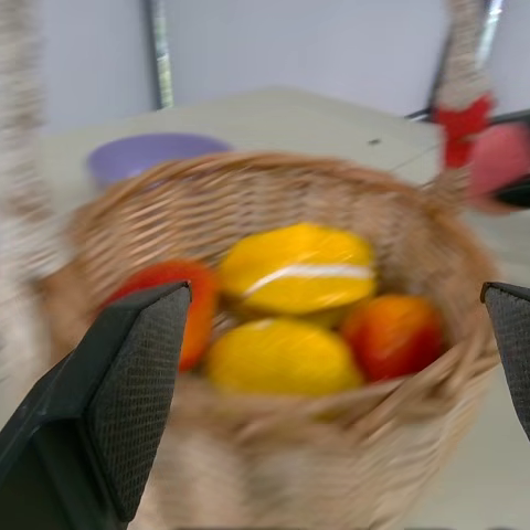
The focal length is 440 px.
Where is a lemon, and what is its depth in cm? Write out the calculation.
Position in the image: (272, 356)
Edge pixels: (208, 352), (353, 360)
Size in the image = sqrt((353 - 208)^2 + (360 - 352)^2) = 145 px
True size: about 7.1 cm
Distance from the camera = focal length * true size / size in the image = 440 * 7.1 / 145 = 21.5 cm
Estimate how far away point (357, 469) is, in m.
0.139
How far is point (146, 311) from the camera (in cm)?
7.7
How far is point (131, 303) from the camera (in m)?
0.079
